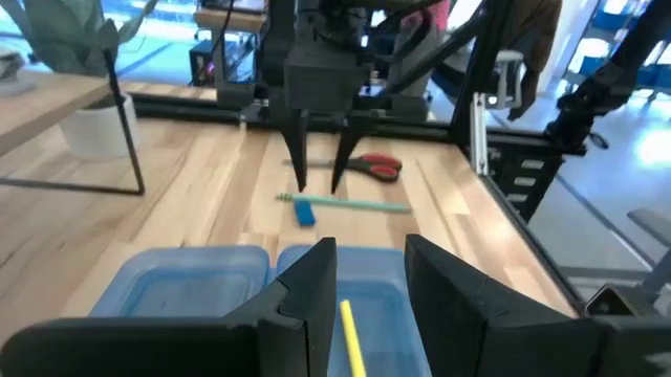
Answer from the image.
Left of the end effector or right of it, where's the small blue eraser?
Left.
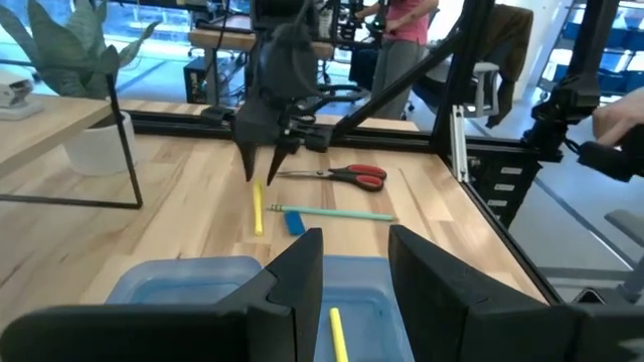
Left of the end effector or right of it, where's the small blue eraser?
Left.
